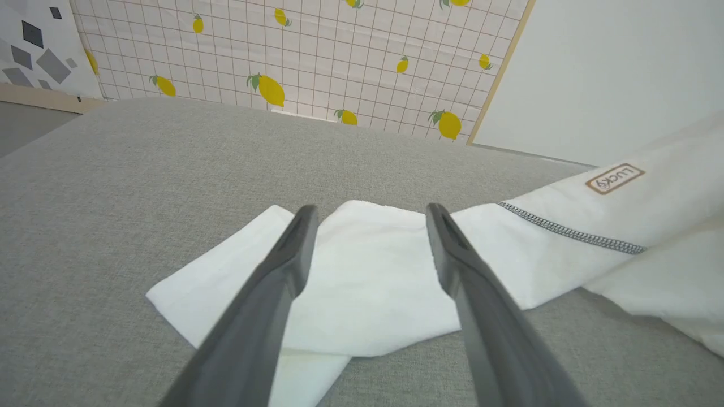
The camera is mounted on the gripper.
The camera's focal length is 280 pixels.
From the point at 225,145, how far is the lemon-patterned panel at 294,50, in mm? 606
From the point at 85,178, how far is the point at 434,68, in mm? 834
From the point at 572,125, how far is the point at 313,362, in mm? 1323
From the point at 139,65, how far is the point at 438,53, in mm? 921
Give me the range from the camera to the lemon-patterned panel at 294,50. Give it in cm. 80.9
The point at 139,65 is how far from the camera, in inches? 33.2
